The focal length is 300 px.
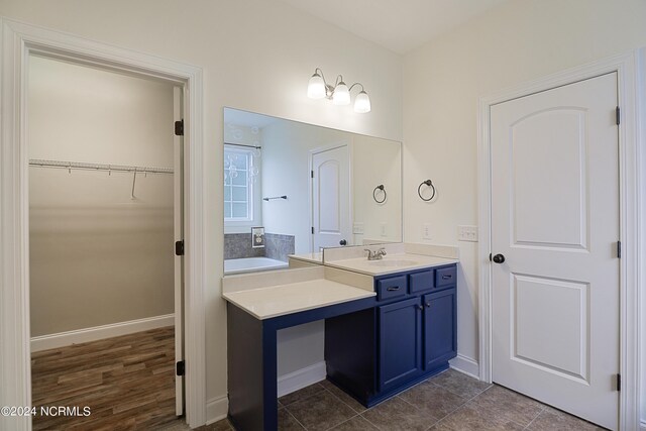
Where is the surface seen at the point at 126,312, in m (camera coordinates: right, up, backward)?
(-2.15, -1.06, -3.32)

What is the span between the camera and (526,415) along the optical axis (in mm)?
1942

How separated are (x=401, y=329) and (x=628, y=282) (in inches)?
52.0

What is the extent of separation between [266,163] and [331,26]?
50.3 inches

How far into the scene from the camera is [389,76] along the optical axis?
2.89 m

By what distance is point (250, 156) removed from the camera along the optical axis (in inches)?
83.4

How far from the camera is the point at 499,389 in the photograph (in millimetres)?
2248

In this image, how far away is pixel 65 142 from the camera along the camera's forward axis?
118 inches

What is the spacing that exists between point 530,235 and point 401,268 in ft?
3.06

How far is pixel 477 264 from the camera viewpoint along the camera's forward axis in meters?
2.42

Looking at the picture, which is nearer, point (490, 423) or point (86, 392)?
point (490, 423)

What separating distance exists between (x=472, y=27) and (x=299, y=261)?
233 cm

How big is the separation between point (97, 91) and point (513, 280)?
4203 mm

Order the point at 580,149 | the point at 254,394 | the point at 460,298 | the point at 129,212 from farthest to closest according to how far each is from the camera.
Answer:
the point at 129,212, the point at 460,298, the point at 580,149, the point at 254,394

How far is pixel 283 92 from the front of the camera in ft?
7.27

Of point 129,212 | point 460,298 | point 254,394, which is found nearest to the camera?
point 254,394

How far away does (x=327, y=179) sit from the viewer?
2557 millimetres

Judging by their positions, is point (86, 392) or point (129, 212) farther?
point (129, 212)

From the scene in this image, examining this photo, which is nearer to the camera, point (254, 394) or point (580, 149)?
point (254, 394)

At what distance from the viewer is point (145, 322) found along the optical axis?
3.42 meters

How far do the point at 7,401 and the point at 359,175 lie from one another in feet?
8.33

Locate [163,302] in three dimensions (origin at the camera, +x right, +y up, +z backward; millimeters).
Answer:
(-1861, -1010, -3533)

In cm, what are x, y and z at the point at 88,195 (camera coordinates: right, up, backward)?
(-242, 21, -313)
